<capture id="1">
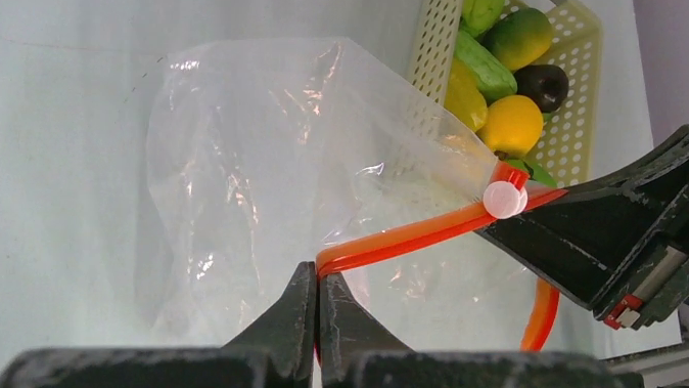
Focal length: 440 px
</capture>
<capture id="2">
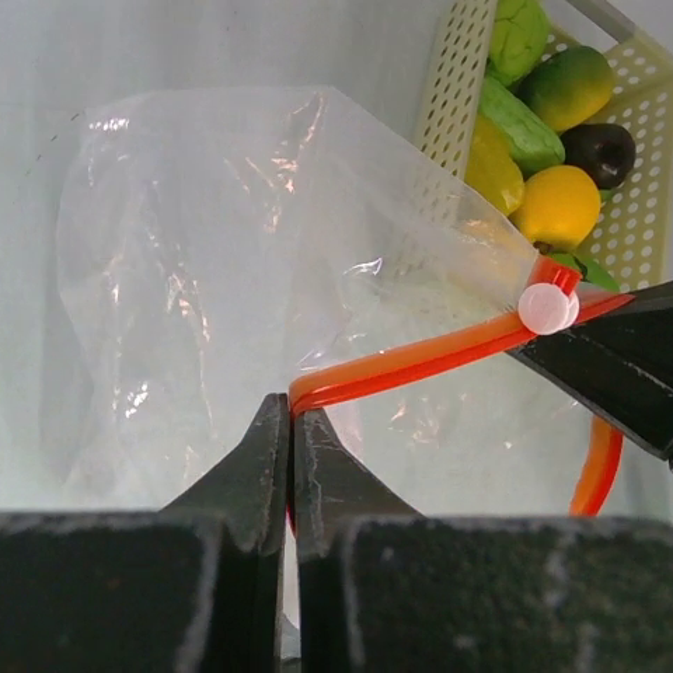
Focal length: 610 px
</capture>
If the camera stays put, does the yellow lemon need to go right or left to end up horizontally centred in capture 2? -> left
